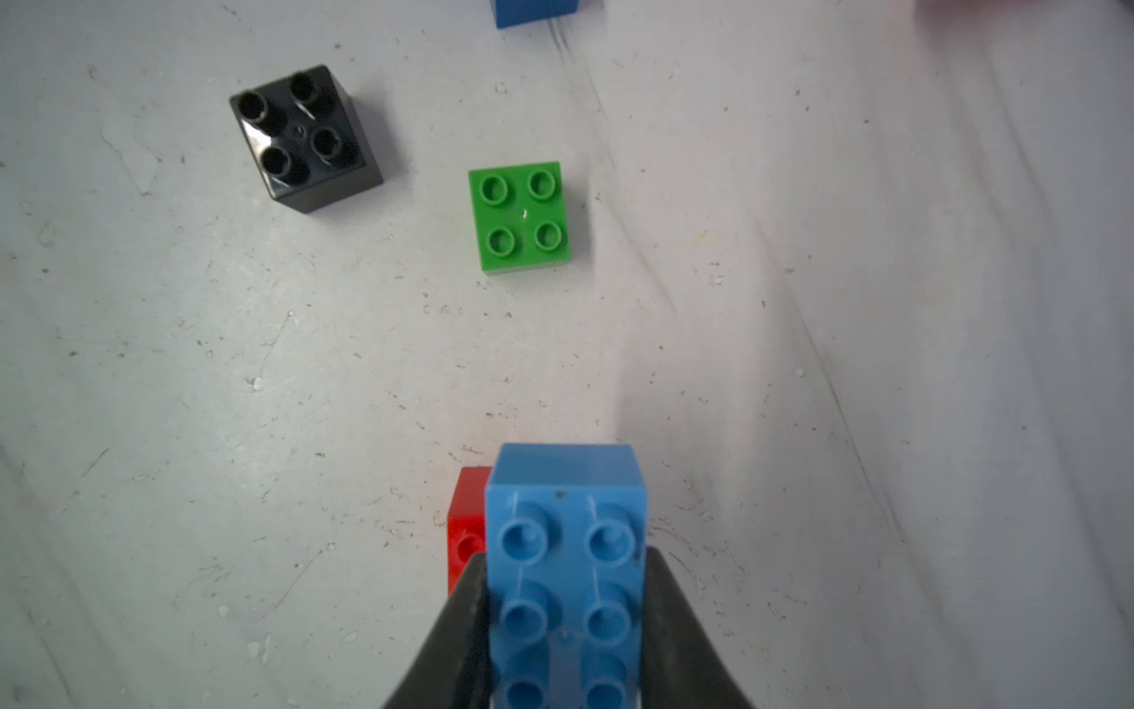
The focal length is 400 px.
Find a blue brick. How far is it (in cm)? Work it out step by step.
Position in the image: (564, 496)
Opposite edges: (488, 576), (644, 576)
Span in pixels = 644 - 488 = 156 px
Physical span ≈ 2.9 cm
Depth = focal length × physical span / span in pixels = 400 × 2.9 / 156 = 7.4 cm
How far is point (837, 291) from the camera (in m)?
0.176
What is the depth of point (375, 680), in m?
0.163
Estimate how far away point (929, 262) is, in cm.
18.1
